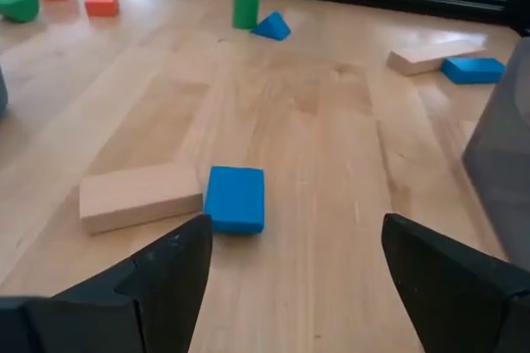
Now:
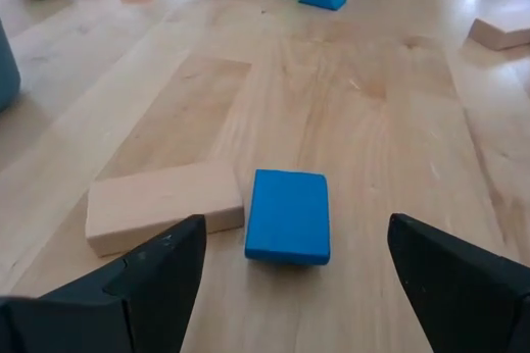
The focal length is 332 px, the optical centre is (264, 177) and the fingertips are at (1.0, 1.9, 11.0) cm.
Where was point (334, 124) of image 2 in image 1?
[275, 133]
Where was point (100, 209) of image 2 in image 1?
[90, 197]
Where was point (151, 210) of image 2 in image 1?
[132, 197]
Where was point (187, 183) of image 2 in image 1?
[158, 177]
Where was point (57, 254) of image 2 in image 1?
[55, 233]
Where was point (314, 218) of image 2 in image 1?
[252, 198]
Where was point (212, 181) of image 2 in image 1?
[178, 175]
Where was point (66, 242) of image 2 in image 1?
[61, 224]
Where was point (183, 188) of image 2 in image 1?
[155, 180]
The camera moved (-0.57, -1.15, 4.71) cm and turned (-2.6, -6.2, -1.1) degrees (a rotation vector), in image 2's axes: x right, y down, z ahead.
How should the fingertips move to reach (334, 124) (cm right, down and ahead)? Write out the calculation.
Match in image 1: (275, 133)
Lens distortion: small
Corrected for the turn = (275, 133) rotated by (2.6, 6.2, 1.1) degrees = (312, 118)
Disparity in x = 312 - 334 = -22 px
Pixels from centre = 312 - 264 = 48 px
Depth = (focal length * move right - pixels from centre * move ahead) / disparity = (332 * (-0.57) - 48 * 4.71) / (-22) = (-189.24 - 226.08) / (-22) = -415.32 / (-22) = 18.9 cm
Right of the camera = (x - centre x) * depth / focal length = (334 - 264) * 18.9 / 332 = 4.0 cm
Down from the camera = (y - centre y) * depth / focal length = (124 - 177) * 18.9 / 332 = -3.0 cm
Offset = (right, down, depth) - fingertips = (4.0, -3.0, 18.9) - (1.0, 1.9, 11.0) = (3.0, -4.9, 7.9) cm
Would the fingertips close on that exact spot? no
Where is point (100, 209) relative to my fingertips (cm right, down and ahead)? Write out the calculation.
Match in image 1: (90, 197)
Lens distortion: small
Corrected for the turn = (90, 197) rotated by (2.6, 6.2, 1.1) degrees = (134, 178)
Disparity in x = 134 - 100 = 34 px
Pixels from centre = 134 - 264 = -130 px
Depth = (focal length * move right - pixels from centre * move ahead) / disparity = (332 * (-0.57) - (-130) * 4.71) / 34 = (-189.24 - (-612.3)) / 34 = 423.06 / 34 = 12.4 cm
Right of the camera = (x - centre x) * depth / focal length = (100 - 264) * 12.4 / 332 = -6.1 cm
Down from the camera = (y - centre y) * depth / focal length = (209 - 177) * 12.4 / 332 = 1.2 cm
Offset = (right, down, depth) - fingertips = (-6.1, 1.2, 12.4) - (1.0, 1.9, 11.0) = (-7.1, -0.7, 1.4) cm
Would the fingertips close on that exact spot? no
